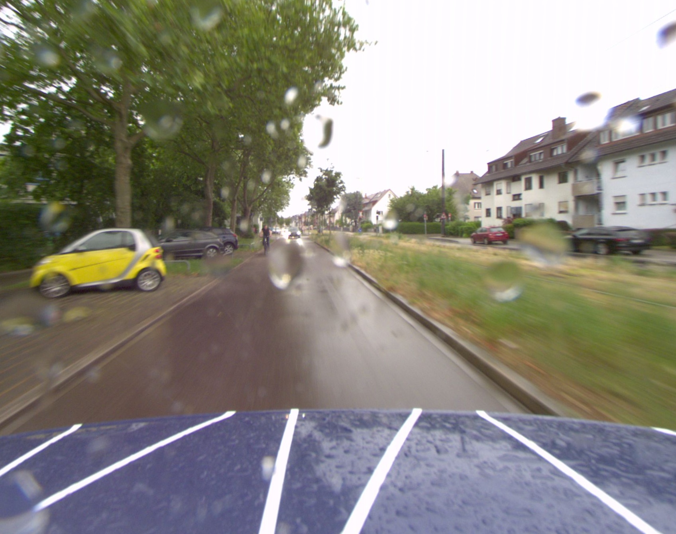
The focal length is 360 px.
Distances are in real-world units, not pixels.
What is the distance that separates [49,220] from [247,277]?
27.1 ft

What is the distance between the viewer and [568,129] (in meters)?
39.3

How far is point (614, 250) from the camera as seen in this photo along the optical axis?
19.7m

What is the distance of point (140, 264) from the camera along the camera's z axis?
790 centimetres

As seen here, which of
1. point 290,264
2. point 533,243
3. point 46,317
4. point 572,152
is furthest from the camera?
point 572,152

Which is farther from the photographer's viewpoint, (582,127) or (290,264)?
(582,127)

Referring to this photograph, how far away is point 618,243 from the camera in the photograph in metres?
19.5

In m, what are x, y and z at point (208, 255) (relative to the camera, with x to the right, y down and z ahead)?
(-5.98, -0.53, 15.82)

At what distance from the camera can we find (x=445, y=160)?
47.4m

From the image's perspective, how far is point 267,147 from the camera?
47.2ft

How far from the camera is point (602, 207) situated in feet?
104

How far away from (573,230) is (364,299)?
108 feet

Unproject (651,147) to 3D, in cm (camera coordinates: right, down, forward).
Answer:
(2142, -845, 2734)

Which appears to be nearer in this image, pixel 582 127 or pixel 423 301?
pixel 423 301

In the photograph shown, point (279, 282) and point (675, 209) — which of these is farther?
point (675, 209)

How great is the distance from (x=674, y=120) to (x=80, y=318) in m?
36.8

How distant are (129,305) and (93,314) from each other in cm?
83

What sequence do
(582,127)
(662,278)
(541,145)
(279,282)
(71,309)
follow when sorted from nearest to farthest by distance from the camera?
(71,309)
(279,282)
(662,278)
(582,127)
(541,145)

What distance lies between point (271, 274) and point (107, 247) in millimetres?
5577

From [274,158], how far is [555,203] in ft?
91.9

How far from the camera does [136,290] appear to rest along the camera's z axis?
795 centimetres

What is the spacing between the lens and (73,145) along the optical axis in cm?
1656

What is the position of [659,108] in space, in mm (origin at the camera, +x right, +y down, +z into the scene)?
(24852, -12575, 30672)
